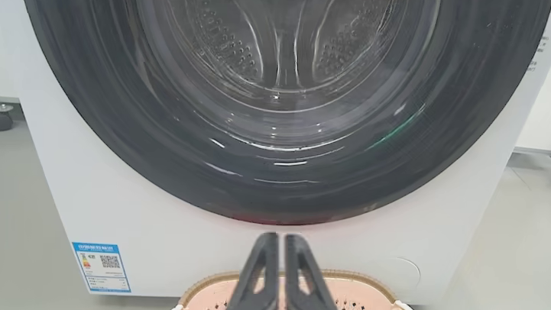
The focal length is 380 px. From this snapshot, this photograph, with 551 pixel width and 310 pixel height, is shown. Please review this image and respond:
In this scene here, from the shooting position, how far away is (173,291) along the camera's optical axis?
0.562 meters

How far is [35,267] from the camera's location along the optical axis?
63.7 centimetres

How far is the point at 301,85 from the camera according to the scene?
0.442 metres

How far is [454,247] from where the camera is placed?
1.676 feet

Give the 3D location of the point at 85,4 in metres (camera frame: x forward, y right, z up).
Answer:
(0.354, -0.173, 0.138)

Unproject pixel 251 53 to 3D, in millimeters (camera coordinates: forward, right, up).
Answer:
(432, -27, 113)

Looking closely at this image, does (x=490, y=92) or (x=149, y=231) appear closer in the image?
(x=490, y=92)

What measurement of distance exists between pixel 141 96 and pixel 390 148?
0.890ft

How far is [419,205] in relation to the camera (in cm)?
47.2

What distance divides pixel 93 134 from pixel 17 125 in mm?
800

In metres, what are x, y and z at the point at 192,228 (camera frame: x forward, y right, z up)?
(0.498, -0.110, -0.100)

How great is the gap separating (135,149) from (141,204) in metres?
0.099

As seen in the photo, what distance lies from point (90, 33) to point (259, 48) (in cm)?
17.0

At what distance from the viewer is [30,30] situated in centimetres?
38.3

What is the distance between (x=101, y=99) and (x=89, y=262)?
275 millimetres

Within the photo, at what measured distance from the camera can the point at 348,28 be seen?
40.8 centimetres

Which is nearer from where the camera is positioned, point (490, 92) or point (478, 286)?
point (490, 92)

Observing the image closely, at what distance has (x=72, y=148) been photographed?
0.444 m

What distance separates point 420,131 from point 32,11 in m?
0.391

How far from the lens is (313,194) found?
0.429 m

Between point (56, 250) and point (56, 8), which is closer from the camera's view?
point (56, 8)
